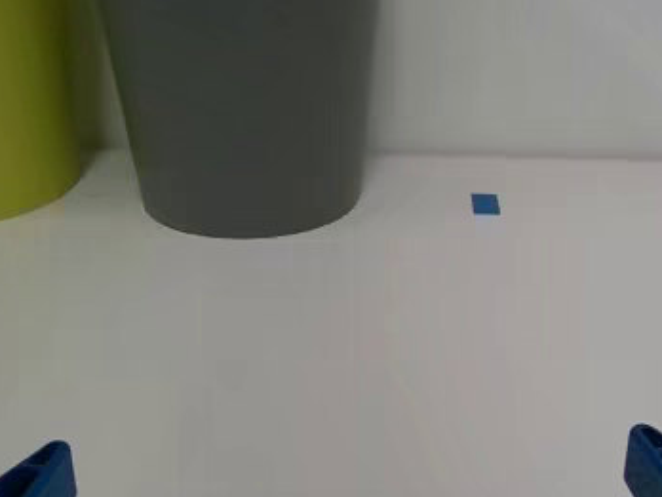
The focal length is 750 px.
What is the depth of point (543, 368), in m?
0.36
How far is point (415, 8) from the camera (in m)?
0.58
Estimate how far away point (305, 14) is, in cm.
42.1
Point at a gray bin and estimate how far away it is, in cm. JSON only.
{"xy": [240, 23], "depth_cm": 41.2}
